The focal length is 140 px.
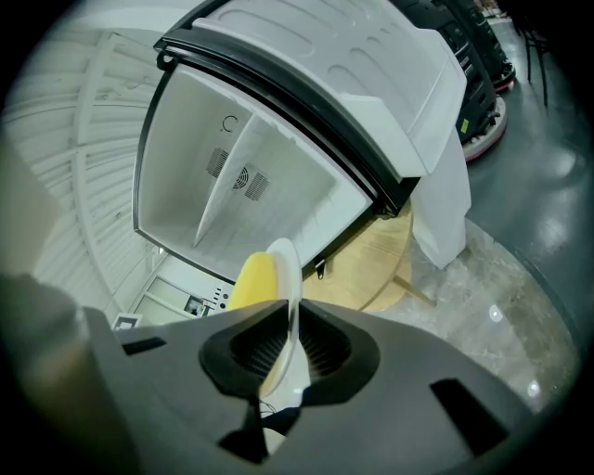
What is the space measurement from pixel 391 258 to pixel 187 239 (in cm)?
48.9

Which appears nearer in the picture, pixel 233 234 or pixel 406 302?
pixel 233 234

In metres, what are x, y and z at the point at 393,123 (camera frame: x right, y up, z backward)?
(0.101, 0.117, -0.107)

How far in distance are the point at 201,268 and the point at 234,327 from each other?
14.10 inches

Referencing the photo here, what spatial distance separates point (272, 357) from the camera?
8.8cm

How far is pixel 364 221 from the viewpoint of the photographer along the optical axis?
0.926ft

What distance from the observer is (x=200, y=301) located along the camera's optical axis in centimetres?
422.6

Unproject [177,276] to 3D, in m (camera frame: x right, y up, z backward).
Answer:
(-4.328, -1.490, -4.065)

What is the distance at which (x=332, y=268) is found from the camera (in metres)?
0.320

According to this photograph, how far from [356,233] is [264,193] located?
1.019 ft

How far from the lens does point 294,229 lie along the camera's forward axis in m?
0.469

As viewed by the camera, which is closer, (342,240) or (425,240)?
(342,240)

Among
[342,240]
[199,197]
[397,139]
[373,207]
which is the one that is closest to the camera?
[397,139]

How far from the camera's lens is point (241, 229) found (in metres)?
0.510

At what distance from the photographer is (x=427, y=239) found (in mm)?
512

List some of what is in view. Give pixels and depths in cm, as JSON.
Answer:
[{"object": "corn", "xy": [253, 276], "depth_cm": 13.8}]

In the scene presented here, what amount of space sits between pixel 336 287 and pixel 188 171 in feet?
1.747

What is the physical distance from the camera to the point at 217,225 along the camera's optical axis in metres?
0.451
